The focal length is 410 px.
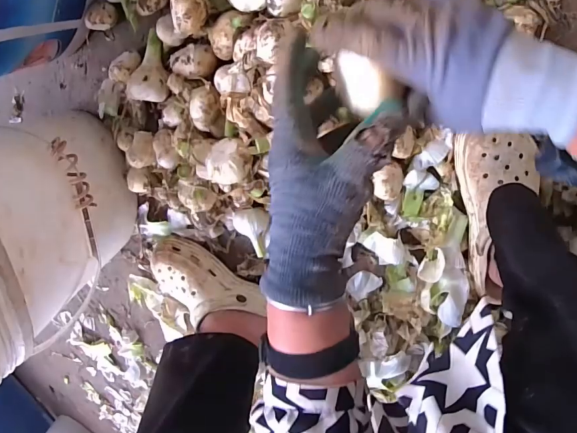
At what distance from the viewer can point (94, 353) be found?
2.740ft

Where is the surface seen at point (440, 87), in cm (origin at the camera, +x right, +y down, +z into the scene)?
(9.0, -7.8, 22.6)

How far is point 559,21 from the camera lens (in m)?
0.388

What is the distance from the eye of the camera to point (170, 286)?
24.54 inches

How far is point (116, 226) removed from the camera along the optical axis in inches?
25.42

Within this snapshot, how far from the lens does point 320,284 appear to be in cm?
27.2

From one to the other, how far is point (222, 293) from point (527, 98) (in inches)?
19.06

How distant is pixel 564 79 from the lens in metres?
0.194

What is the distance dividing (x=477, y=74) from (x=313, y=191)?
0.402 feet

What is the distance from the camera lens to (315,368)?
0.920ft

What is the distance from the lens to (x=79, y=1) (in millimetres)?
492

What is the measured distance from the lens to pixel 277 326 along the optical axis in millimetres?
286

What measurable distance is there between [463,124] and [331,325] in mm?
164

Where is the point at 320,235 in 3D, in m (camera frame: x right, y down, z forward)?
(0.020, 0.012, 0.257)

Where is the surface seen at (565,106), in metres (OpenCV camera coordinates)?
(0.163, -0.064, 0.198)

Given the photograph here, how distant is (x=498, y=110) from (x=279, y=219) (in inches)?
6.16
